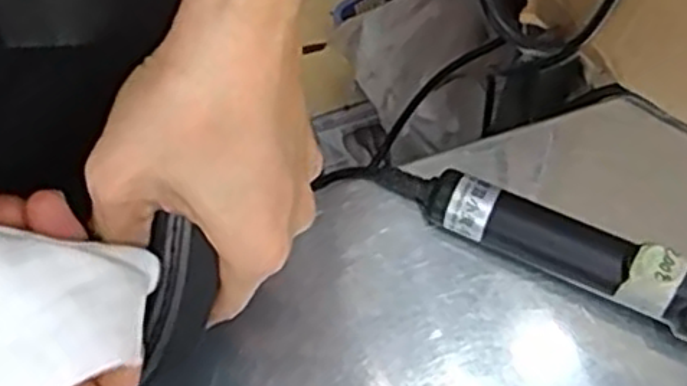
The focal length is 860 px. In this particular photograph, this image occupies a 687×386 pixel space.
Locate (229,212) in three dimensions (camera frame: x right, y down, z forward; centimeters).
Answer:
(-3.5, 0.6, 27.5)

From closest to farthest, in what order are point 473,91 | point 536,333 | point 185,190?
point 185,190 < point 536,333 < point 473,91

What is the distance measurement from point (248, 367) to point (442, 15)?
0.529 m

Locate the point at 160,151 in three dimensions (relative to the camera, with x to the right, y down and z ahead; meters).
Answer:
(-0.054, -0.012, 0.263)

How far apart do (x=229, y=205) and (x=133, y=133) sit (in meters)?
0.036

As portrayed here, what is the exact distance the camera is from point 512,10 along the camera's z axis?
73.6 centimetres

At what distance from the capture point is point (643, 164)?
1.622 ft

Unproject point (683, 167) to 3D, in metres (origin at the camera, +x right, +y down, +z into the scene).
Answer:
(0.193, -0.014, 0.477)

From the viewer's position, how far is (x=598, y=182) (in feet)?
1.706

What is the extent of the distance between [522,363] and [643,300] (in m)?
0.069

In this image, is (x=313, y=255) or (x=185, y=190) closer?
(x=185, y=190)

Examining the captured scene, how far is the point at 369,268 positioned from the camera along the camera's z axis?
44.7 centimetres

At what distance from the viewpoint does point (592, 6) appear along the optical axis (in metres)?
0.423

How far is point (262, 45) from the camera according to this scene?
0.854ft

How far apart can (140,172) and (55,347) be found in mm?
56

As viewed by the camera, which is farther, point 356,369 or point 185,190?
point 356,369

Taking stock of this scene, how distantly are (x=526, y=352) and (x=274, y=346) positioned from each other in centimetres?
12.7

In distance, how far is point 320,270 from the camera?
44.8 cm

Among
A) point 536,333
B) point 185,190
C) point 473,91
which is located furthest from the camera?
point 473,91

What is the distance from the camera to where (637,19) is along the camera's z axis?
1.316 feet

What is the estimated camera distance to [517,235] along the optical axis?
429mm

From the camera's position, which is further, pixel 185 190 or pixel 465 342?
pixel 465 342

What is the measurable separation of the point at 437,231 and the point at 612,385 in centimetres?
11.6
